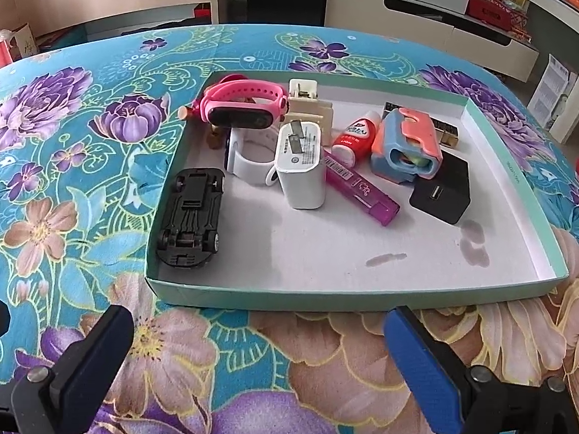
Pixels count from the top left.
**Question:** Answer false or true: the black toy car at pixel (191, 217) is to the left of the purple stick at pixel (362, 189).
**Answer:** true

**Question:** From the middle of the image, which direction, left or right, should a sideways sweep go so that it reaches the border having never met the black cube at pixel (440, 192)?
**Answer:** left

**Question:** If someone blew on the black toy car at pixel (191, 217) from the side facing away from the middle of the photo, which way would it drift in the image, right or left?
**Answer:** right

**Question:** If you guide a person sharing the camera's view toward the blue-and-pink case at pixel (408, 146) by clock directions, with 12 straight ahead, is it closer to 3 o'clock or 9 o'clock?
**Answer:** 3 o'clock

